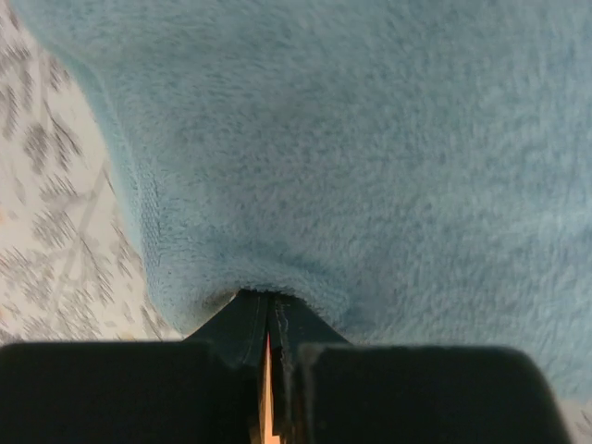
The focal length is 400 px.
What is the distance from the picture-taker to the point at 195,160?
0.441ft

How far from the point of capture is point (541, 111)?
10.8 cm

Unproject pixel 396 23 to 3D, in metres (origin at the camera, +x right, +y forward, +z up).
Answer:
(0.027, 0.108, 0.053)

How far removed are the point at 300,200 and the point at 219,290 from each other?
0.134 ft

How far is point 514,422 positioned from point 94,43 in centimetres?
15.1

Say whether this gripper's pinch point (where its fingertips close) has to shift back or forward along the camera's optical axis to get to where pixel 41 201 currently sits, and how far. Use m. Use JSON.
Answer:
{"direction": "forward", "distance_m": 0.032}

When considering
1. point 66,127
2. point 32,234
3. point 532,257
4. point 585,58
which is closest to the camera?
point 585,58

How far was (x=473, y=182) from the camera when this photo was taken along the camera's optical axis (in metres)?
0.119

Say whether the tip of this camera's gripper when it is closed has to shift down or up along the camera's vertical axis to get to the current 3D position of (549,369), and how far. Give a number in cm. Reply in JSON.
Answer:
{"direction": "down", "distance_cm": 2.8}

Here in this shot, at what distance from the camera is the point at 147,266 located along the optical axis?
14.9 cm

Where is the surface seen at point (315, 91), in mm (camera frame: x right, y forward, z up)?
(6, 121, 39)

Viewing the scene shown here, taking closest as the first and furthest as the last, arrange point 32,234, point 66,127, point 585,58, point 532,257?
point 585,58 < point 532,257 < point 66,127 < point 32,234

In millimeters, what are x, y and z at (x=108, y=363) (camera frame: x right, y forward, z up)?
(-15, 31, -12)

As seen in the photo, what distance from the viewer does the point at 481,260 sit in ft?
0.418

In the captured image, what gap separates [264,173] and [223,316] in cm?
5.5

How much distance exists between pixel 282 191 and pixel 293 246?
19mm

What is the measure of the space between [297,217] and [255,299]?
36mm

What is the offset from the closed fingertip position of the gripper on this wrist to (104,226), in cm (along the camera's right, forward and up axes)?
(-7.6, 2.5, 1.8)

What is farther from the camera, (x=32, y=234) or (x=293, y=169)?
(x=32, y=234)

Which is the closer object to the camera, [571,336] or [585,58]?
[585,58]

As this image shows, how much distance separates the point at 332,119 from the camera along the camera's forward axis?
0.405 feet

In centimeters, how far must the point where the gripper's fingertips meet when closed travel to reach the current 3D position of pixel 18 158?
12.9

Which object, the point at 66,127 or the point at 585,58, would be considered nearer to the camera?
the point at 585,58

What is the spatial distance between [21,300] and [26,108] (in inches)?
4.69

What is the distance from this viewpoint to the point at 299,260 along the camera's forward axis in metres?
0.135

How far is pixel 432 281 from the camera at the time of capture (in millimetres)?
134

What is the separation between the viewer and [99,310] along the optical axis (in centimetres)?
20.0
